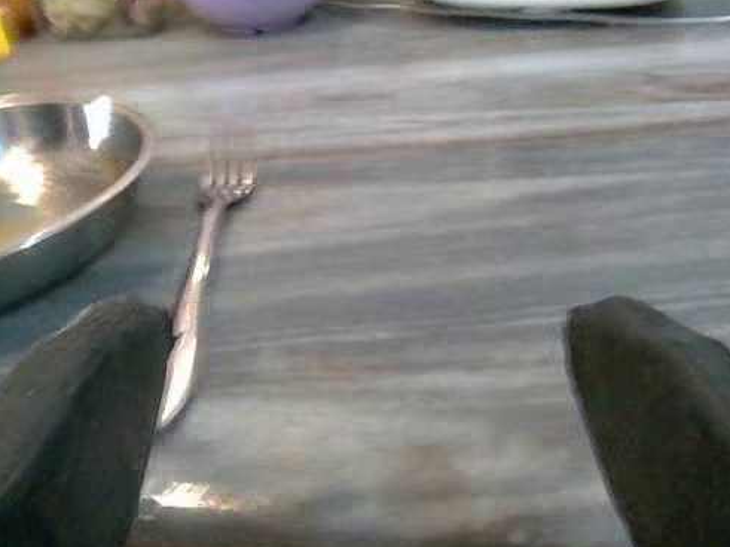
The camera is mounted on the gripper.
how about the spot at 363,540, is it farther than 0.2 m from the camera Nope.
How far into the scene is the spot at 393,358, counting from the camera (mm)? Around 175 mm.
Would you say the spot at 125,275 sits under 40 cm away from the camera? Yep.
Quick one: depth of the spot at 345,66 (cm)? Around 40 cm.
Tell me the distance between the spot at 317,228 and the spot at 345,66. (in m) Around 0.20 m.
